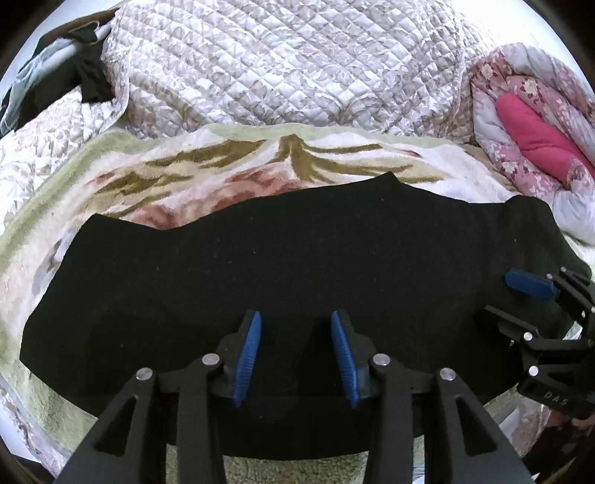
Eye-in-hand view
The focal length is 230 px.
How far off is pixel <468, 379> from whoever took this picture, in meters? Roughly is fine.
0.10 meters
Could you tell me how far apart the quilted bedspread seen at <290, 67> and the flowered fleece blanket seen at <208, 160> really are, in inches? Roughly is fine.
11 inches
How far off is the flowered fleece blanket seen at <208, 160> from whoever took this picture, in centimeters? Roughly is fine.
28 centimeters
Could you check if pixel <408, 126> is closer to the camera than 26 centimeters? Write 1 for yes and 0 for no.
0
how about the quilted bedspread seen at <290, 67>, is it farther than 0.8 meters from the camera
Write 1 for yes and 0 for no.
0
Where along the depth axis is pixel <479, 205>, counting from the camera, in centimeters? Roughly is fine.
21 centimeters
